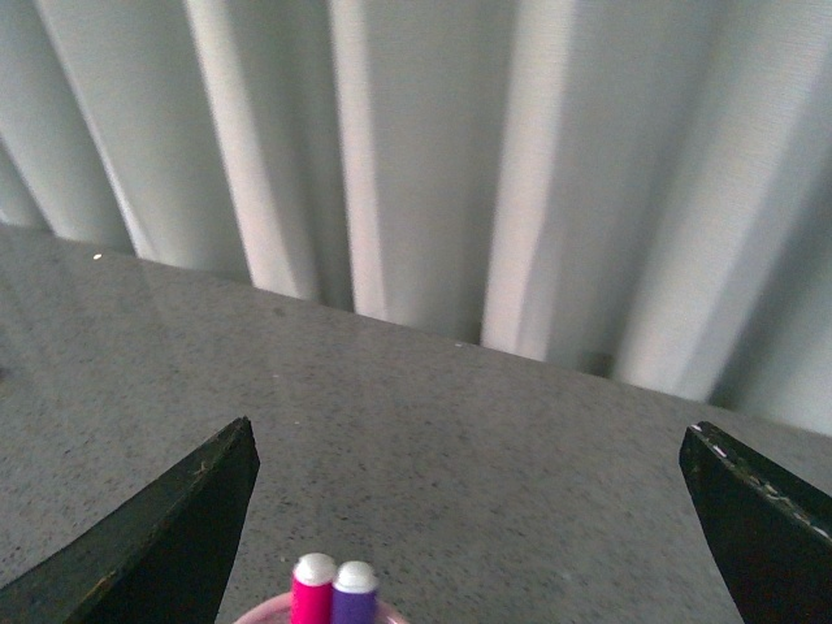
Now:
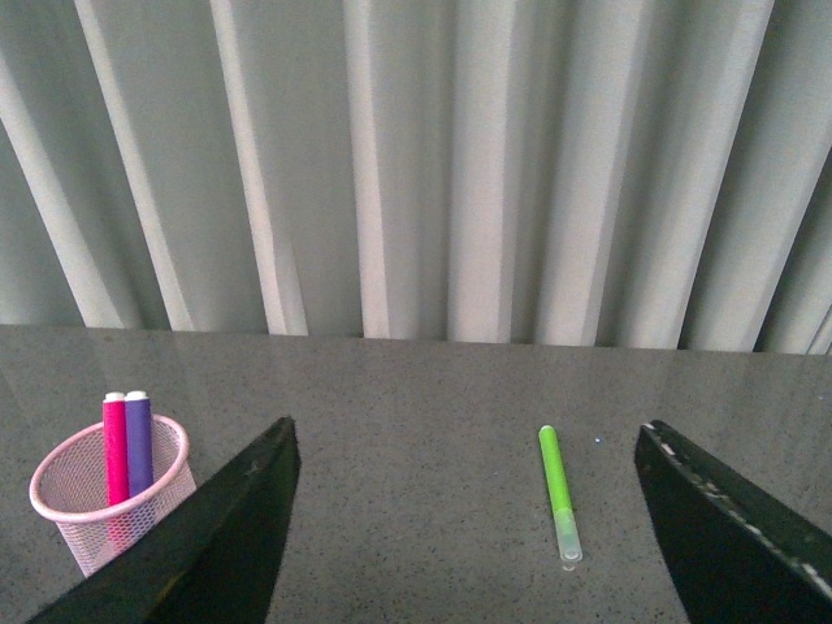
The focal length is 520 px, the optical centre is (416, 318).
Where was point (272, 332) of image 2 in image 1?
[492, 346]
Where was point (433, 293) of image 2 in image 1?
[760, 340]
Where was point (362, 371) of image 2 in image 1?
[641, 455]
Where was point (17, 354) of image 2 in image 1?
[176, 316]
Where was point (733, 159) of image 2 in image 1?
out of view
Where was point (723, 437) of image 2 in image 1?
out of view
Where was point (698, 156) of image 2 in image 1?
out of view
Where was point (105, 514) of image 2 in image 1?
out of view
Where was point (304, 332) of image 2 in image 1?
[540, 356]
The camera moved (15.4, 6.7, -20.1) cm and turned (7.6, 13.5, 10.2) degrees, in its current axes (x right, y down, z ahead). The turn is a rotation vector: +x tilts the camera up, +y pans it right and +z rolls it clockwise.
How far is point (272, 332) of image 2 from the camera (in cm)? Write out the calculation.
Same point in image 1: (492, 346)
Lens distortion: small
Corrected for the turn = (492, 346) rotated by (-7.6, -13.5, -10.2) degrees = (379, 412)
Disparity in x = 379 - 272 = 107 px
Pixels from centre = 379 - 416 = -37 px
Depth = (focal length * move right - pixels from centre * move ahead) / disparity = (520 * 15.4 - (-37) * (-20.1)) / 107 = (8008 - 743.7) / 107 = 7264.3 / 107 = 67.9 cm
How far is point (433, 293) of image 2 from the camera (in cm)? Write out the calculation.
Same point in image 1: (760, 340)
Lens distortion: small
Corrected for the turn = (760, 340) rotated by (-7.6, -13.5, -10.2) degrees = (612, 358)
Disparity in x = 612 - 433 = 179 px
Pixels from centre = 612 - 416 = 196 px
Depth = (focal length * move right - pixels from centre * move ahead) / disparity = (520 * 15.4 - 196 * (-20.1)) / 179 = (8008 - (-3939.6)) / 179 = 11947.6 / 179 = 66.7 cm
